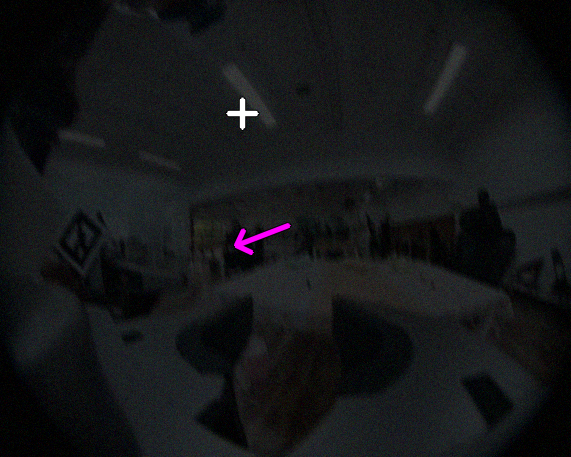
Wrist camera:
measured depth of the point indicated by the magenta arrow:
286 cm
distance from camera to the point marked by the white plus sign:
259 cm
